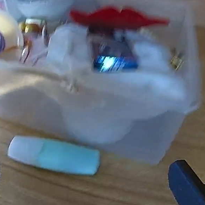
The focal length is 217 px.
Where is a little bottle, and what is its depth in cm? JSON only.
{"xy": [56, 156], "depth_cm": 15.8}
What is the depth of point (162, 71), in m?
0.112
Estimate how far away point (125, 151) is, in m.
0.161
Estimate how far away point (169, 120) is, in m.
0.124
